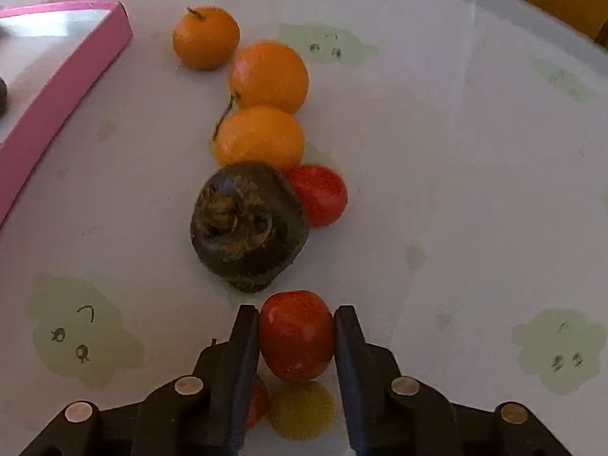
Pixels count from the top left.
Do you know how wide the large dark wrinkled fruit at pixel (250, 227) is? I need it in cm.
4.7 centimeters.

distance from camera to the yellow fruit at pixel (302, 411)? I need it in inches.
4.7 inches.

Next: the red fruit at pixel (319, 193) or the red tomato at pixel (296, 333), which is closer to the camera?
The red tomato.

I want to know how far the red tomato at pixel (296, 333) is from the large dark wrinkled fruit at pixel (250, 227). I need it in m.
0.044 meters.

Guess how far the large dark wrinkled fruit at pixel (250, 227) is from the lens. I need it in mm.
130 millimeters.

